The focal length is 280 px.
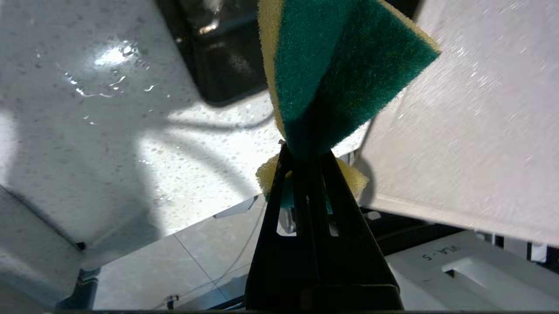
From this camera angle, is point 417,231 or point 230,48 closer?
point 230,48

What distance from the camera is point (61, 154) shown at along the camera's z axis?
20.4cm

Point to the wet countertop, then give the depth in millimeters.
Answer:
[65, 109], 191 millimeters

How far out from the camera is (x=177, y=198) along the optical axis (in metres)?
0.254

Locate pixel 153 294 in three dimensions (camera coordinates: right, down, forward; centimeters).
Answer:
(-62.6, 65.6, 138.8)

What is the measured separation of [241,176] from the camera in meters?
0.264

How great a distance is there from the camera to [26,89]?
17.9 cm

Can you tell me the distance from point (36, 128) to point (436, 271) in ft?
1.408

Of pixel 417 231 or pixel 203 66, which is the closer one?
pixel 203 66

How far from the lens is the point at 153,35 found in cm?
18.7

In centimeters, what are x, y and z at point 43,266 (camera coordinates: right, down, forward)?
(-17.3, 7.7, 20.6)

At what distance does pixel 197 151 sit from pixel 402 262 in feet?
1.005

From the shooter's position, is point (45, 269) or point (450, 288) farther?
point (450, 288)

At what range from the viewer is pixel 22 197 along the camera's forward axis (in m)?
0.210

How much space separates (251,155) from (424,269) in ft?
0.901

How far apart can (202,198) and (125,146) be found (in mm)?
80

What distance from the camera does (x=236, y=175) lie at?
0.262m

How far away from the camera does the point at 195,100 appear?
217mm
